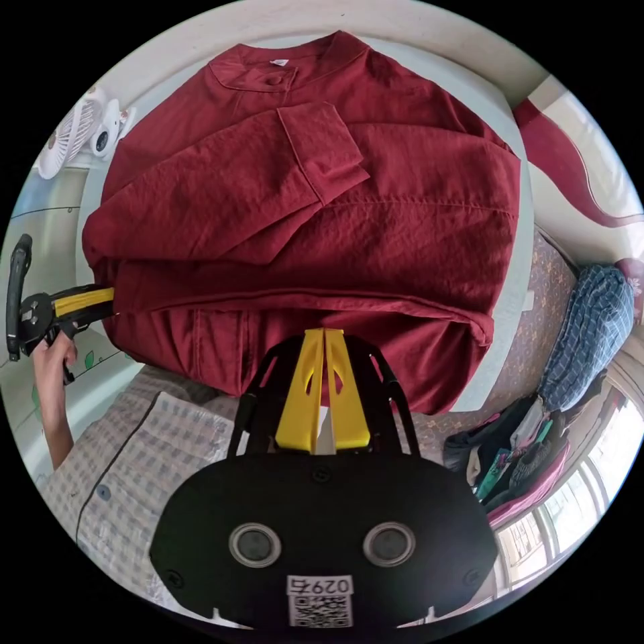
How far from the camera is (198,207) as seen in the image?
132 mm

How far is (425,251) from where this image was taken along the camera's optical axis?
0.483 ft

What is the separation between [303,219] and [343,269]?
5.6 cm

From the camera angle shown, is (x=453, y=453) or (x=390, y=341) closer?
(x=390, y=341)

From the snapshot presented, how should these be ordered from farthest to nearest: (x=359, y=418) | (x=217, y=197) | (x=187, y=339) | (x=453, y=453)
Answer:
(x=453, y=453)
(x=187, y=339)
(x=217, y=197)
(x=359, y=418)

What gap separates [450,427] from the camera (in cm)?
57.5

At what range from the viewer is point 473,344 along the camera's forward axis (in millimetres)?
161

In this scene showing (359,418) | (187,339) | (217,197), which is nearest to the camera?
(359,418)

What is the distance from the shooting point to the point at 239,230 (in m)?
0.143

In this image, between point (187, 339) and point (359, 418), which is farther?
point (187, 339)

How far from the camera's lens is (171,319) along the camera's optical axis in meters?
0.188

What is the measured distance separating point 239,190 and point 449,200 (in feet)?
0.621

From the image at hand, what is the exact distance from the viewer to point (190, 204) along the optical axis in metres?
0.131

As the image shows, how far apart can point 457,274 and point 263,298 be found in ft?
0.582

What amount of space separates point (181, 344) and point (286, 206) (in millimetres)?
199

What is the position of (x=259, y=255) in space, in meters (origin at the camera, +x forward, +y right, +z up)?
(0.159, -0.057, 0.064)

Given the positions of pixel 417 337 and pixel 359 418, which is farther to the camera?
pixel 417 337

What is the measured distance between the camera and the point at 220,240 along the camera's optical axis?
0.483 ft

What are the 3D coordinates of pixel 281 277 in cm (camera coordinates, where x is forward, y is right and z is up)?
(16.6, -3.7, 4.5)

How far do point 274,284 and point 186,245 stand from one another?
102 millimetres

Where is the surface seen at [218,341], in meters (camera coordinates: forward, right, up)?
(0.187, -0.113, -0.016)

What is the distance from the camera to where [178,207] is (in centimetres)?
13.2

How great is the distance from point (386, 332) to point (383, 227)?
3.81 inches
